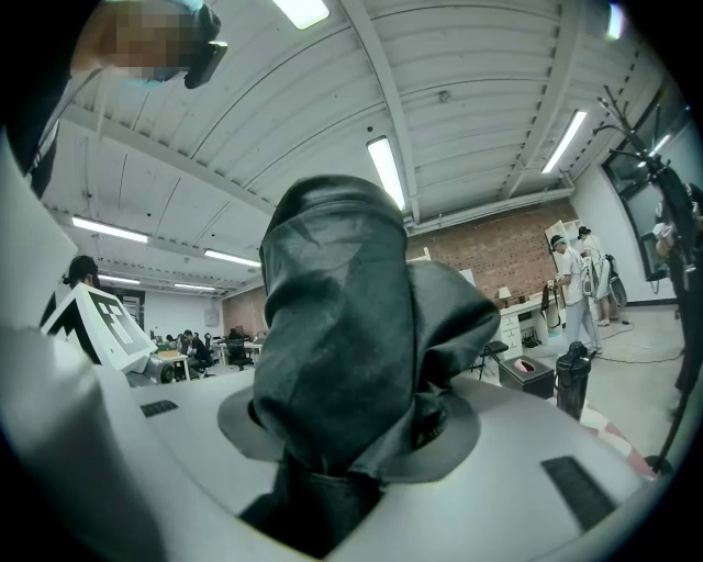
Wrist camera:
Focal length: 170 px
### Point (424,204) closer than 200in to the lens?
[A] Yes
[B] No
A

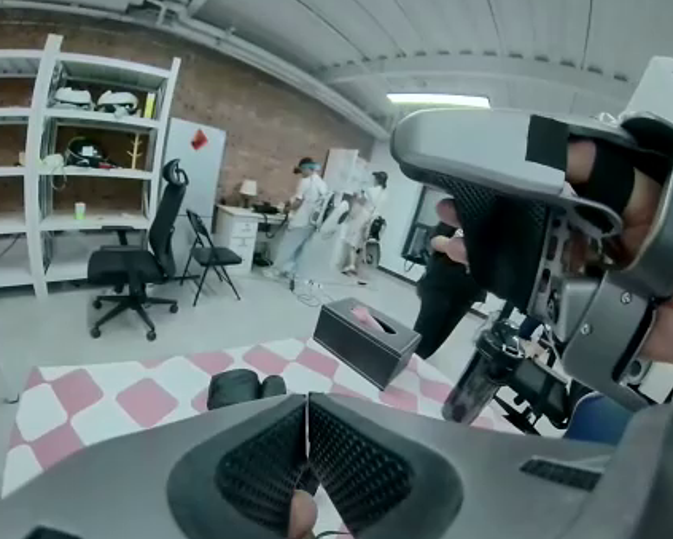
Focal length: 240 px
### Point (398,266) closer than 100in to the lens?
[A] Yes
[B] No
B

